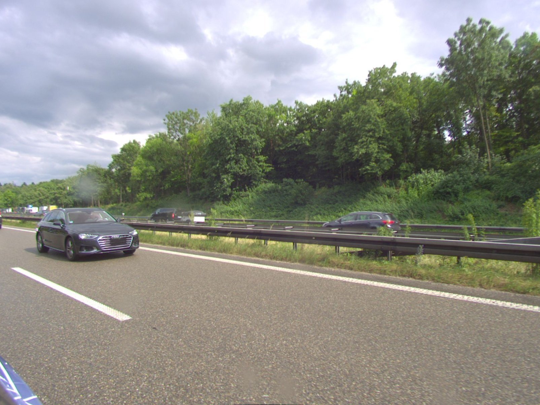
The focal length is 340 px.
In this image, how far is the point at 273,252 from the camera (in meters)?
9.16

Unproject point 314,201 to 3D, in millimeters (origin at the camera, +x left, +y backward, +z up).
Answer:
(-5221, -39868, 102)

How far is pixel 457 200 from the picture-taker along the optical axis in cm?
3054

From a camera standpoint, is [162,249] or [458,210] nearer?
[162,249]

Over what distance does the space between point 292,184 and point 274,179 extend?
31.5ft

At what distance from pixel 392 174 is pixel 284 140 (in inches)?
678

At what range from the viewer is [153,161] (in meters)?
72.2

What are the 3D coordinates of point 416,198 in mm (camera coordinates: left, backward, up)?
(-14024, -32208, 354)

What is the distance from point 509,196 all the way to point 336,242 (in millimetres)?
26864

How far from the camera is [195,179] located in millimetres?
60948

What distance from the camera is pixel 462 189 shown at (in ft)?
99.6

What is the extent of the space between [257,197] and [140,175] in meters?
26.2

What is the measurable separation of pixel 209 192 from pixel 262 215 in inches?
484

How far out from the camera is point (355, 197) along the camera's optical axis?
3732 cm

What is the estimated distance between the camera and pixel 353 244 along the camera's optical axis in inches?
313

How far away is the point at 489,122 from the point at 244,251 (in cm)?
3615

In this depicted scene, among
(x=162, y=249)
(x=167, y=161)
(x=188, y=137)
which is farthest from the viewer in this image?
(x=167, y=161)

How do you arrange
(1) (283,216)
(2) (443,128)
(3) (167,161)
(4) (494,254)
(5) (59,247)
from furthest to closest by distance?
(3) (167,161) > (2) (443,128) > (1) (283,216) > (5) (59,247) > (4) (494,254)

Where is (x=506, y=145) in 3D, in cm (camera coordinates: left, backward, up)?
(-2631, -3747, 614)

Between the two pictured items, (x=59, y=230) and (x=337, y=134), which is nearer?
(x=59, y=230)

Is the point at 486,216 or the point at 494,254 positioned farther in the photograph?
the point at 486,216

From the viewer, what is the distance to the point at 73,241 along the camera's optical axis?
9780mm

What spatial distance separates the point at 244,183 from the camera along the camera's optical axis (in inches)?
2171
